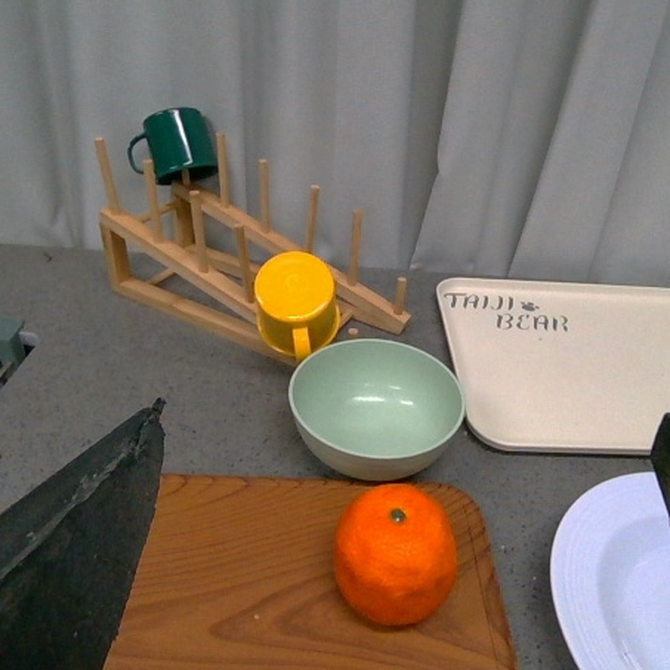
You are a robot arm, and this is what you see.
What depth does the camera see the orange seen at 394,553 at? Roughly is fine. 0.32 m
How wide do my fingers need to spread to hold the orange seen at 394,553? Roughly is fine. 0.07 m
